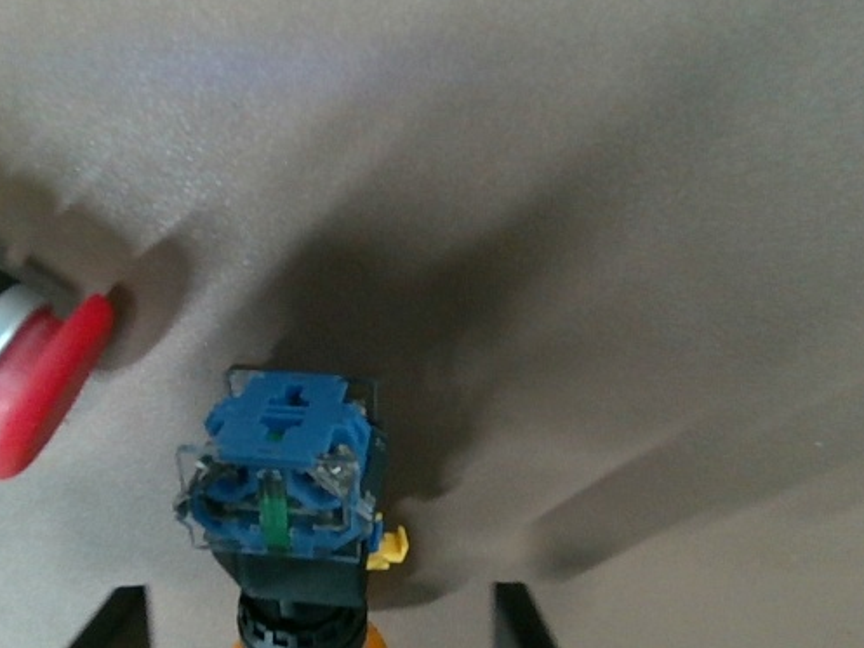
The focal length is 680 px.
Seen from the gripper's frame, the fingertips reach the dark-bodied yellow-capped button located at column 301, row 548 by moving 0.1 cm left, 2.9 cm up and 3.6 cm back.
